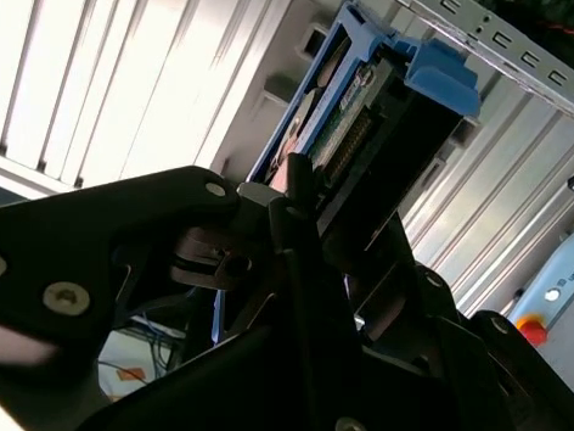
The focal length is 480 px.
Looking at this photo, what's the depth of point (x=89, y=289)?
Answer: Approx. 0.073 metres
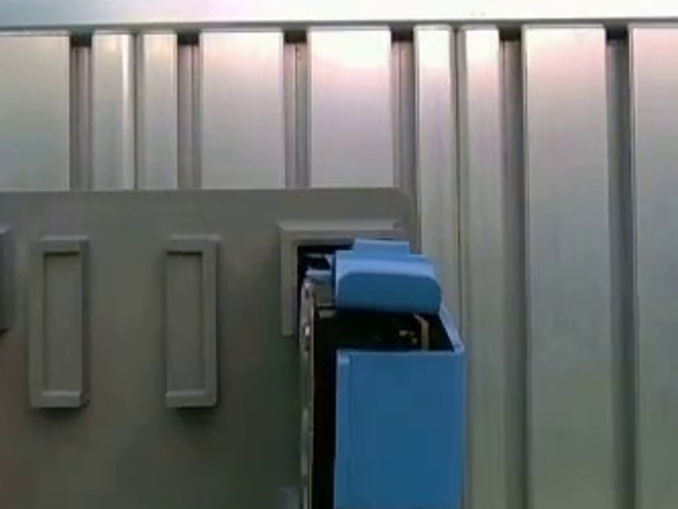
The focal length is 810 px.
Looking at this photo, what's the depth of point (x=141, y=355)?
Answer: Approx. 0.286 metres
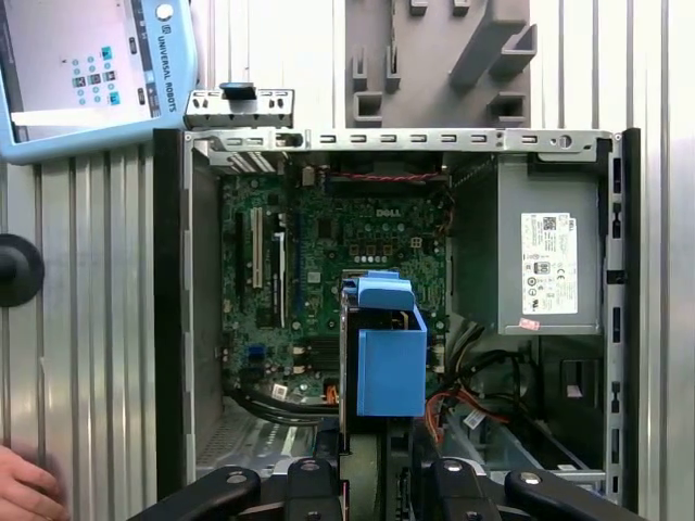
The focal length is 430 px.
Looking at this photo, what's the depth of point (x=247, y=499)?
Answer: Approx. 0.100 metres
